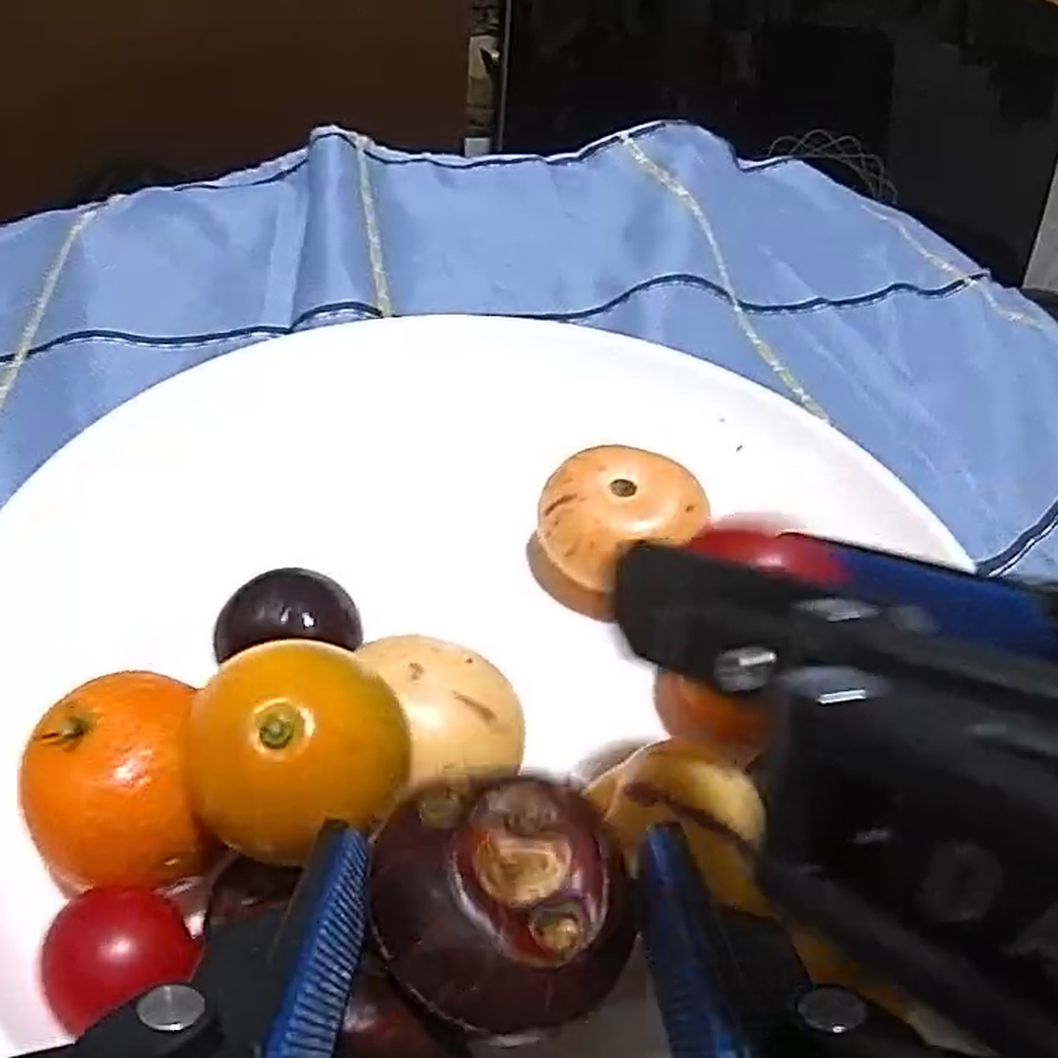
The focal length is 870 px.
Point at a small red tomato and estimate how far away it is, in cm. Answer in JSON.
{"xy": [115, 953], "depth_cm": 12.4}
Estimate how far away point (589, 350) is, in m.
0.260
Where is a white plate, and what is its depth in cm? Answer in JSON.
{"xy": [373, 412], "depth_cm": 25.2}
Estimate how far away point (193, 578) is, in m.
0.218
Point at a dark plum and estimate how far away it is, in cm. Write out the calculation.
Location: (288, 616)
Opposite edges: (217, 618), (356, 606)
Span in the image = sqrt((356 - 217)^2 + (618 - 606)^2) = 140 px
Actual span: about 3.1 cm
Distance from the camera = focal length * actual span / span in the image = 870 * 3.1 / 140 = 19.3 cm
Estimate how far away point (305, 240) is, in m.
0.356
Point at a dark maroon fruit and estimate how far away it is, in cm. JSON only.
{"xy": [506, 904], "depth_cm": 10.9}
